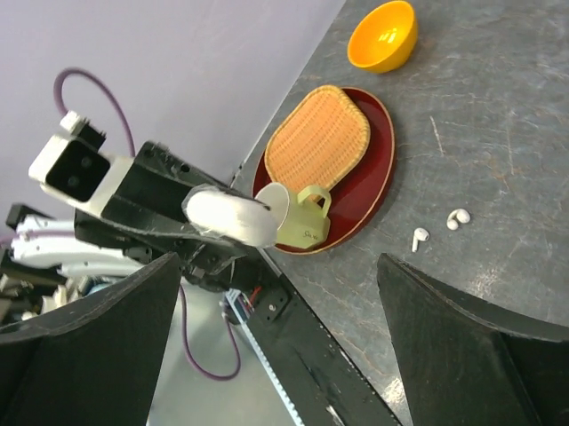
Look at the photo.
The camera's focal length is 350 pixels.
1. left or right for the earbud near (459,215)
Right
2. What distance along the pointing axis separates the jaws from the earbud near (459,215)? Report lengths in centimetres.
18.3 centimetres
